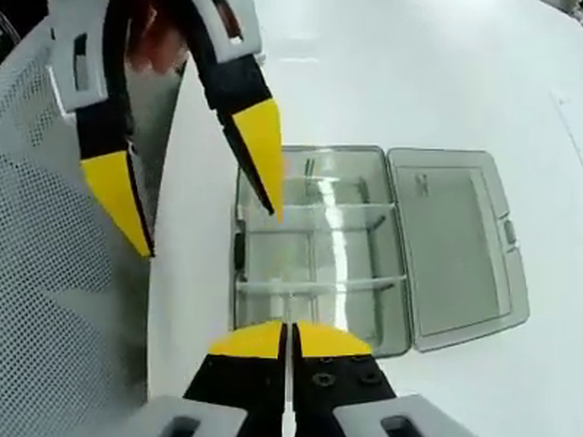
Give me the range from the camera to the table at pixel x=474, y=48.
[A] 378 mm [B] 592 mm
[A] 378 mm
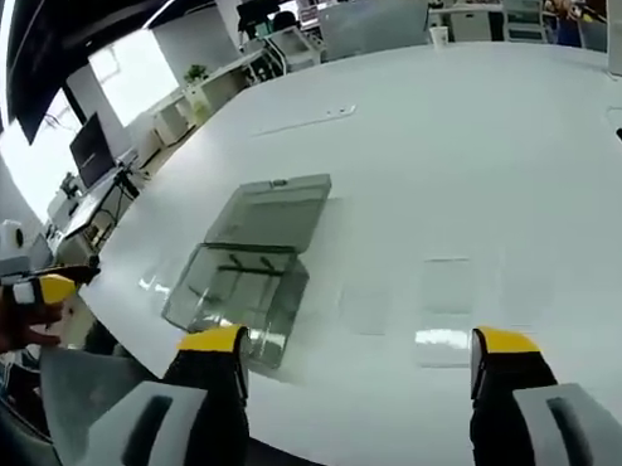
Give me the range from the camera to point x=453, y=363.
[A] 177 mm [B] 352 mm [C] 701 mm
[A] 177 mm
